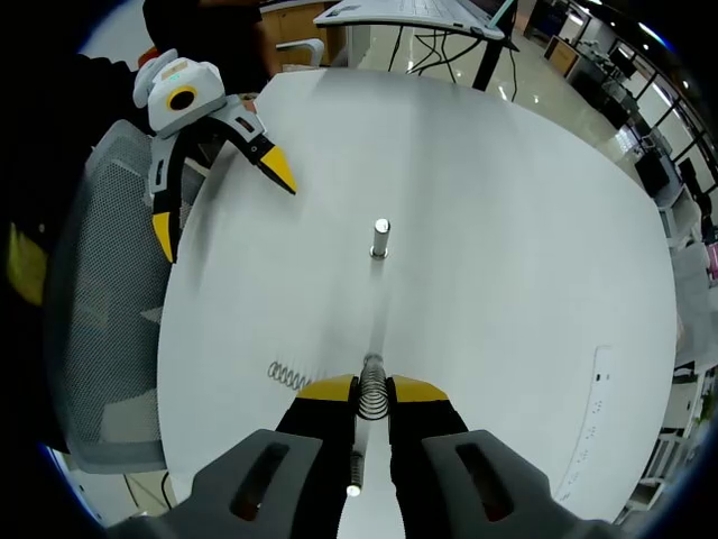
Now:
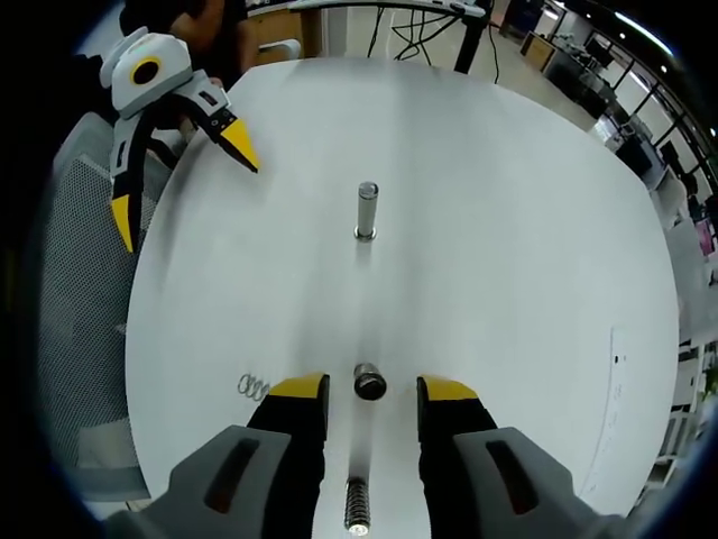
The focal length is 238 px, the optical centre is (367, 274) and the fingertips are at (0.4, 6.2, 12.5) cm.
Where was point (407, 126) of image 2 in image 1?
[425, 147]
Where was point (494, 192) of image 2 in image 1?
[497, 216]
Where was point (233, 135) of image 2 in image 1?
[273, 161]
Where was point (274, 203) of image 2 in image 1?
[304, 220]
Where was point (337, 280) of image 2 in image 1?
[354, 290]
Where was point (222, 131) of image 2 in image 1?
[262, 158]
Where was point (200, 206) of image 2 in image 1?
[235, 214]
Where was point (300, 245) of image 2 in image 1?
[325, 259]
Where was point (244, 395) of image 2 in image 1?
[272, 378]
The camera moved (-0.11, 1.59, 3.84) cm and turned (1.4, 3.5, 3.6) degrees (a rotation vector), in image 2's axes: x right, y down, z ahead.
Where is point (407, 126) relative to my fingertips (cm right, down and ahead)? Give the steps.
Match in image 1: (425, 147)
Lens distortion: too large to triangulate
Depth by eye ≈ 22.9 cm
Right of the camera ≈ 4.5 cm
Down from the camera ≈ -16.8 cm
From the fingertips = (right, down, depth) − fingertips = (4.5, -16.8, 22.9) − (0.4, 6.2, 12.5) = (4.1, -23.0, 10.4) cm
Would the fingertips close on that exact spot? no
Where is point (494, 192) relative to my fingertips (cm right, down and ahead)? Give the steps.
Match in image 1: (497, 216)
Lens distortion: too large to triangulate
Depth by eye ≈ 20.9 cm
Right of the camera ≈ 12.9 cm
Down from the camera ≈ -8.4 cm
From the fingertips = (right, down, depth) − fingertips = (12.9, -8.4, 20.9) − (0.4, 6.2, 12.5) = (12.5, -14.6, 8.4) cm
Would the fingertips close on that exact spot? no
